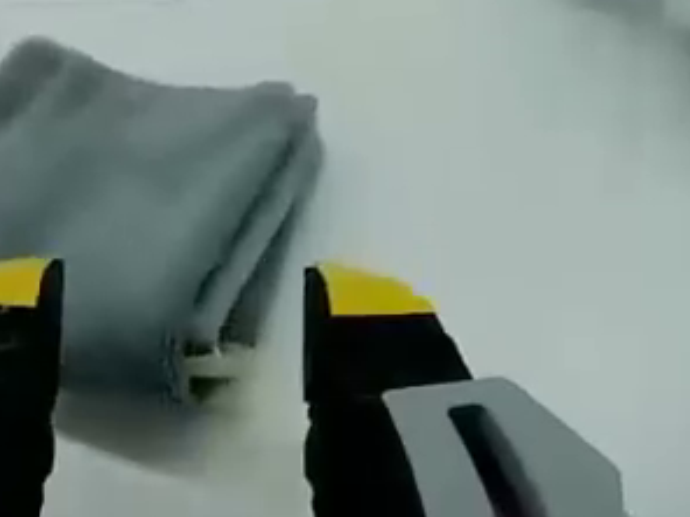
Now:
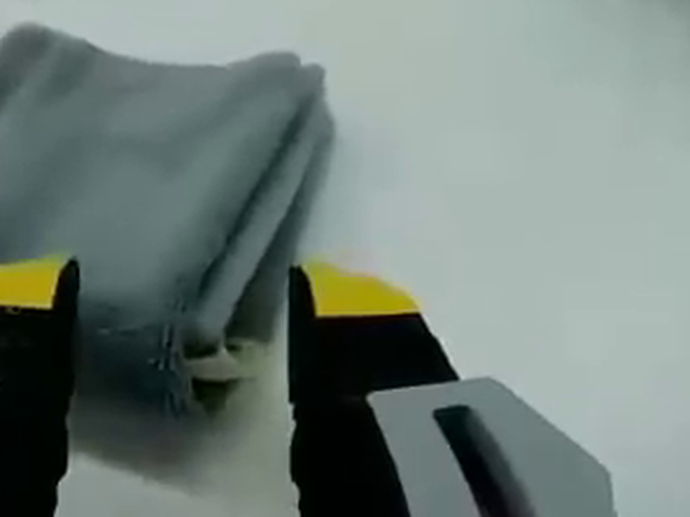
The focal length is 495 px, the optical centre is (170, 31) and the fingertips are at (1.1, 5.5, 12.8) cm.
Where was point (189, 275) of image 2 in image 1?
[187, 283]
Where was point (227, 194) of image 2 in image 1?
[224, 211]
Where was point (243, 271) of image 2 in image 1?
[237, 280]
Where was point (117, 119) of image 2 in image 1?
[129, 138]
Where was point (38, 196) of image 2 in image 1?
[50, 207]
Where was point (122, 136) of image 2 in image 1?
[128, 152]
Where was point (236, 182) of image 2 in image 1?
[233, 201]
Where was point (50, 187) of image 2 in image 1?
[61, 198]
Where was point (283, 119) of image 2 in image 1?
[276, 146]
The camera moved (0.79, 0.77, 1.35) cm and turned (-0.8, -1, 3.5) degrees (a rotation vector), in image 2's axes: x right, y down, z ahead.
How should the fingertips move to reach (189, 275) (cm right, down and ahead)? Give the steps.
Match in image 1: (187, 283)
Lens distortion: too large to triangulate
Depth by eye ≈ 12.9 cm
Right of the camera ≈ 0.5 cm
Down from the camera ≈ 7.0 cm
Offset = (right, down, depth) - fingertips = (0.5, 7.0, 12.9) - (1.1, 5.5, 12.8) = (-0.6, 1.5, 0.1) cm
Between the fingers? maybe
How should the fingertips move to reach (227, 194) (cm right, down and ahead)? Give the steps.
Match in image 1: (224, 211)
Lens distortion: too large to triangulate
Depth by eye ≈ 15.7 cm
Right of the camera ≈ 1.9 cm
Down from the camera ≈ 5.4 cm
Offset = (right, down, depth) - fingertips = (1.9, 5.4, 15.7) - (1.1, 5.5, 12.8) = (0.8, -0.1, 2.9) cm
Between the fingers? no
